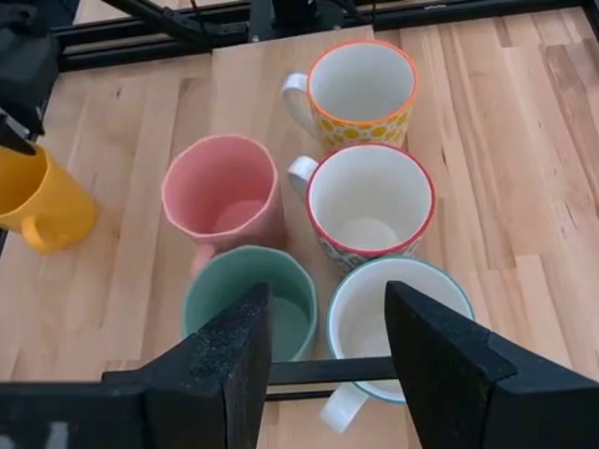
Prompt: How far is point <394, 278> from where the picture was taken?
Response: 25.0 cm

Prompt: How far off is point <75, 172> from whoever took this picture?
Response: 50.4 cm

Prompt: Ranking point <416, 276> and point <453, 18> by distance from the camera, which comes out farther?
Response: point <453, 18>

